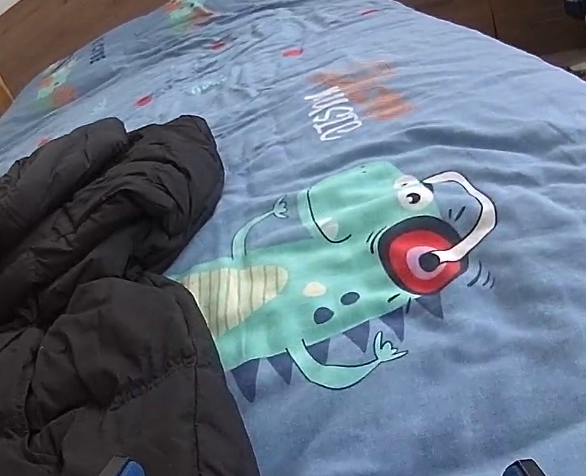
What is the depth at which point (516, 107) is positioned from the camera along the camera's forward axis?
16.09 inches

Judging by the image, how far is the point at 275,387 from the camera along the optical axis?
27.3 centimetres

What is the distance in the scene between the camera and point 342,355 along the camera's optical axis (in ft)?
0.896

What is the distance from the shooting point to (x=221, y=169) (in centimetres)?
49.4

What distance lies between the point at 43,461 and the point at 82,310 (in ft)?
0.405

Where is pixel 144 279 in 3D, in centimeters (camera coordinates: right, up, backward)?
(-11.6, -2.9, -35.5)

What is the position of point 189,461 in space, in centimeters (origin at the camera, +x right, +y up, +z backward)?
(-4.9, -10.0, -19.4)

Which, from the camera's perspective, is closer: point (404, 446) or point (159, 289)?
point (404, 446)

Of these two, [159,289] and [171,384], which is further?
[159,289]

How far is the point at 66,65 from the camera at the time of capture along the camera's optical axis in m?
1.550

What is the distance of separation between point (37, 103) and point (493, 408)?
1.692 m

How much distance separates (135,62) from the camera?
1366 mm

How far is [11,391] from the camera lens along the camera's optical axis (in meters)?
0.270

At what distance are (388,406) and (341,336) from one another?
0.060 metres

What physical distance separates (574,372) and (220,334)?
0.752ft

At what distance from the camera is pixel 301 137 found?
1.649 feet

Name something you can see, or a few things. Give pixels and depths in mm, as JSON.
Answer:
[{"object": "blue dinosaur duvet", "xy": [542, 384], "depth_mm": 209}]

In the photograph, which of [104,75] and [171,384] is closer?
[171,384]
